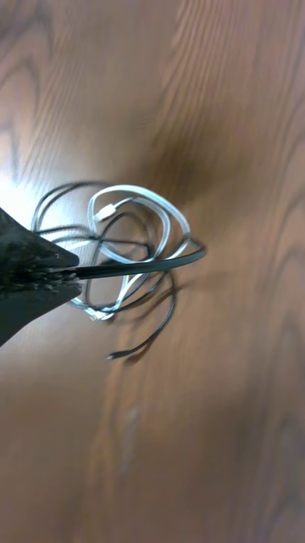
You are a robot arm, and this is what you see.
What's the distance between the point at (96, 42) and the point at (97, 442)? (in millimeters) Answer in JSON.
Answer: {"value_mm": 601}
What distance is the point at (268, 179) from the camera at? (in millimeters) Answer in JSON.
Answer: {"value_mm": 430}
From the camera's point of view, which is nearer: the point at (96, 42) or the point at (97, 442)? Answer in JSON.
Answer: {"value": "point at (97, 442)"}
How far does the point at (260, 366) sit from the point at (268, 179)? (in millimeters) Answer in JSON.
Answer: {"value_mm": 282}
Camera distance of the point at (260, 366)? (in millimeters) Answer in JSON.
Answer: {"value_mm": 386}
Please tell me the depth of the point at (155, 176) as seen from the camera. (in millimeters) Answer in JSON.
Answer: {"value_mm": 417}
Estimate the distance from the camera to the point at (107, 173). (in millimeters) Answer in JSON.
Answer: {"value_mm": 412}
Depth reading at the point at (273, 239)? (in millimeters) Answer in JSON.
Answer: {"value_mm": 416}
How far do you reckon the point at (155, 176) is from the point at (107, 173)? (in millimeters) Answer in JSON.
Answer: {"value_mm": 73}
